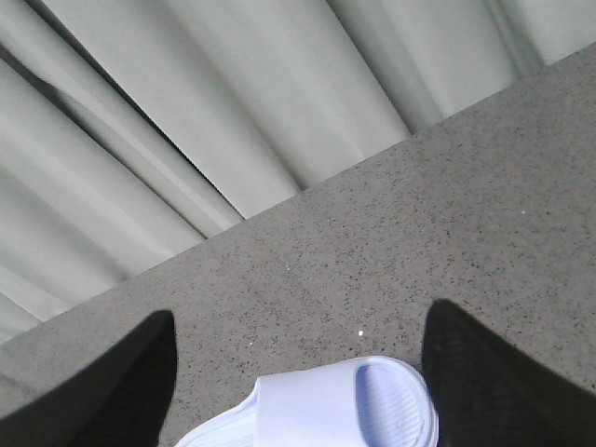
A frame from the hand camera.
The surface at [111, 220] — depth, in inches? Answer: 27.4
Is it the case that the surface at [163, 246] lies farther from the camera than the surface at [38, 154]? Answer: Yes
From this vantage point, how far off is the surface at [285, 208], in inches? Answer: 24.9
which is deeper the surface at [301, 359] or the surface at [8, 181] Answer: surface at [8, 181]
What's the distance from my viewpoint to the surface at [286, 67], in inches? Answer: 21.9
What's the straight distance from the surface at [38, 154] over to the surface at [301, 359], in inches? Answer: 17.6
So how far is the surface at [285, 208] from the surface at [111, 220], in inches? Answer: 10.8
